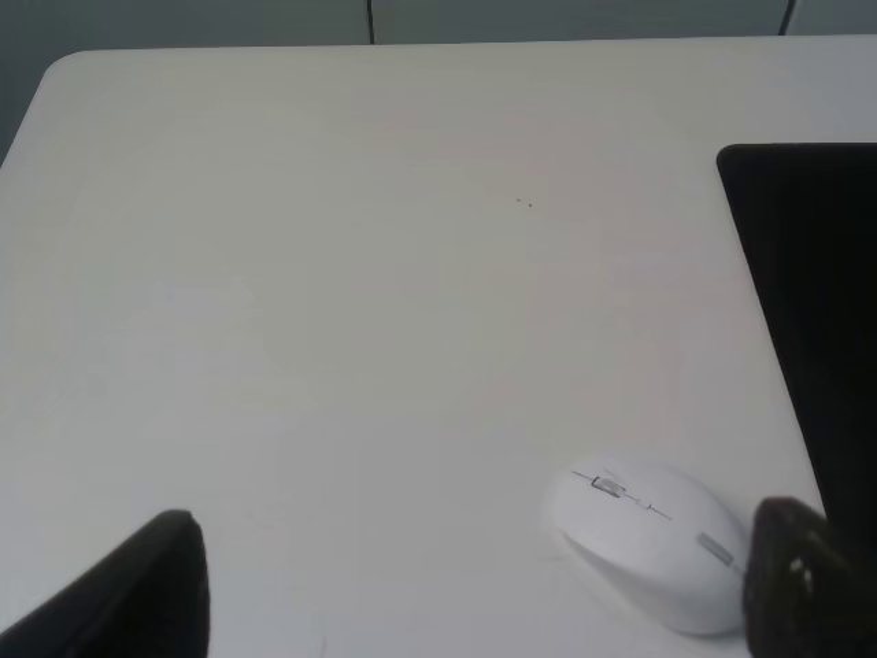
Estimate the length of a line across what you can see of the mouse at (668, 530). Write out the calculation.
True size ≈ 6.2 cm
Edges: (619, 591), (704, 488)
Size in pixels = √((704 − 619)² + (591 − 488)²) = 134 px
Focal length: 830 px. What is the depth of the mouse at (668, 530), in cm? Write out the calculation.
Distance from the camera = focal length × true size / size in pixels = 830 × 6.2 / 134 = 38.4 cm
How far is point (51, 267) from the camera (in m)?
0.506
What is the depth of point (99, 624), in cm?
8.3
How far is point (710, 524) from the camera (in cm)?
37.5
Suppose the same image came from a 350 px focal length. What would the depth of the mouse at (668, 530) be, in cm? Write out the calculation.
Distance from the camera = focal length × true size / size in pixels = 350 × 6.2 / 134 = 16.2 cm
